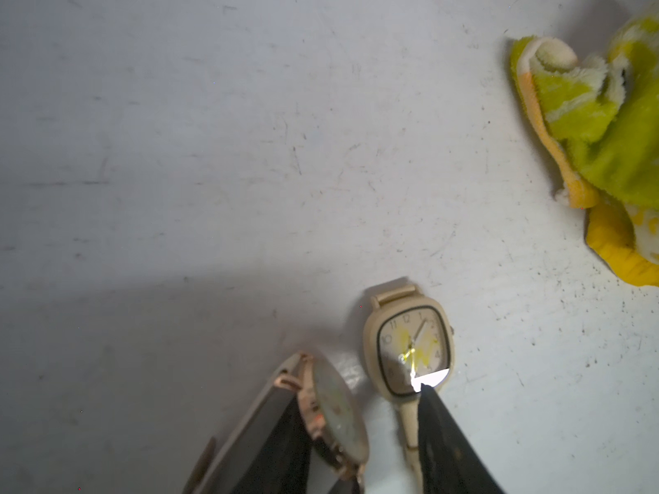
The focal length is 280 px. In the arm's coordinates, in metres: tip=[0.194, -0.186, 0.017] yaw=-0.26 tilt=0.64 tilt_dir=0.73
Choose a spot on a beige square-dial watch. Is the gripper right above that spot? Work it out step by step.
Beige square-dial watch: at (411, 351)
Spot straight below the gripper: (355, 388)
Offset right in the image ≈ 0.017 m
Offset up in the image ≈ 0.014 m
Image right, in the arm's axes = (cos(yaw), sin(yaw)) = (cos(-0.26), sin(-0.26)) = (0.966, -0.257)
Image up, in the arm's axes = (-sin(yaw), cos(yaw)) = (0.257, 0.966)
Move = offset right · image right + offset up · image up = 0.017 · (0.966, -0.257) + 0.014 · (0.257, 0.966) = (0.020, 0.009) m
Goal = tip + move = (0.194, -0.186) + (0.020, 0.009) = (0.214, -0.177) m
Distance to move = √(0.020² + 0.009²) = 0.022 m
Lined up (within 0.02 m)? 0.022 ≥ 0.02, so no
